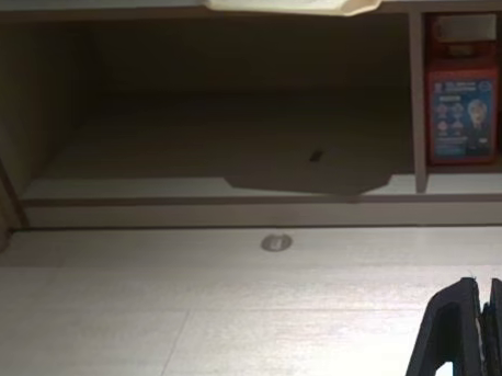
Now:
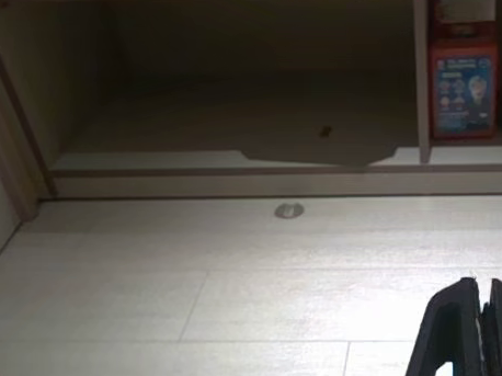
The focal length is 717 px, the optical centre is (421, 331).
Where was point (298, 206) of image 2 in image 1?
[286, 237]
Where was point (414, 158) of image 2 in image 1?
[410, 186]
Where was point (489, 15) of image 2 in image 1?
[489, 34]
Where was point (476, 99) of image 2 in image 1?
[475, 123]
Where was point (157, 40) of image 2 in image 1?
[138, 55]
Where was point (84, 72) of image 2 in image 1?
[60, 92]
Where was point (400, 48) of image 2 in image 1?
[395, 65]
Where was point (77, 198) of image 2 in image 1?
[50, 228]
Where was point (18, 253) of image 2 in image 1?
out of view
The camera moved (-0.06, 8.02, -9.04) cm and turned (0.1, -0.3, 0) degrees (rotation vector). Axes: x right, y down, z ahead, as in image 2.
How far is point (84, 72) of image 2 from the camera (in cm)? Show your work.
Match in image 1: (60, 92)
Lens distortion: small
Without the rotation = (60, 92) rotated by (-0.1, 0.3, 0) degrees = (65, 94)
Parallax in y = 94 - 72 = 22 px
Pixels from centre = 94 - 331 = -237 px
Depth = (focal length * move down - pixels from centre * move ahead) / parallax = (717 * 8.02 - (-237) * (-9.04)) / 22 = (5750.34 - 2142.48) / 22 = 3607.86 / 22 = 164.0 cm
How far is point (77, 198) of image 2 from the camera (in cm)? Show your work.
Match in image 1: (50, 228)
Lens distortion: small
Without the rotation = (50, 228) rotated by (-0.1, 0.3, 0) degrees = (55, 230)
Parallax in y = 230 - 198 = 32 px
Pixels from centre = 230 - 331 = -101 px
Depth = (focal length * move down - pixels from centre * move ahead) / parallax = (717 * 8.02 - (-101) * (-9.04)) / 32 = (5750.34 - 913.04) / 32 = 4837.3 / 32 = 151.2 cm
